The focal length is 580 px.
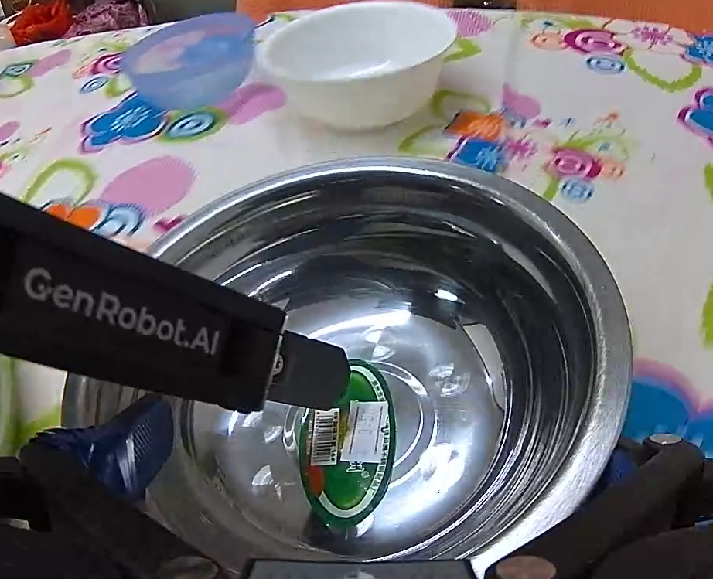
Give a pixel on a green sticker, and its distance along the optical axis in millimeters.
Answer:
(350, 453), 147 millimeters

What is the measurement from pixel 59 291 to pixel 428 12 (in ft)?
1.024

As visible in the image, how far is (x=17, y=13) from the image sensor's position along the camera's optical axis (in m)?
1.335

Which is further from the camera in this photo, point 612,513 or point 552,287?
point 552,287

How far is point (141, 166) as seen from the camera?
1.111ft

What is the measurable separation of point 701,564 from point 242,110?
0.365 meters

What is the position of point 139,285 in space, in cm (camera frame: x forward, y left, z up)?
(9.2, 3.6, 0.0)

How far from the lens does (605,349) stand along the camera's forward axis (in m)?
0.117

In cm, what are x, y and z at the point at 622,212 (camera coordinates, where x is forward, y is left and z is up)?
(25.4, -12.7, 3.6)

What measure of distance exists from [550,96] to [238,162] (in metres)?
0.195

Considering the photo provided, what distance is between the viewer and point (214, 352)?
10.4cm

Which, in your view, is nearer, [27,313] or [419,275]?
[27,313]

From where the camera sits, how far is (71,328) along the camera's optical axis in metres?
0.086

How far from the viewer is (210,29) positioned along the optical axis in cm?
38.9

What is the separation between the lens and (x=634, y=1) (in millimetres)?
700

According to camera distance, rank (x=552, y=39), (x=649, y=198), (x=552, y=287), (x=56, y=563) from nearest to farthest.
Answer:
(x=56, y=563), (x=552, y=287), (x=649, y=198), (x=552, y=39)

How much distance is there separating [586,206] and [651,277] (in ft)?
0.170

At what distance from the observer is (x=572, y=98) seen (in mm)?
327
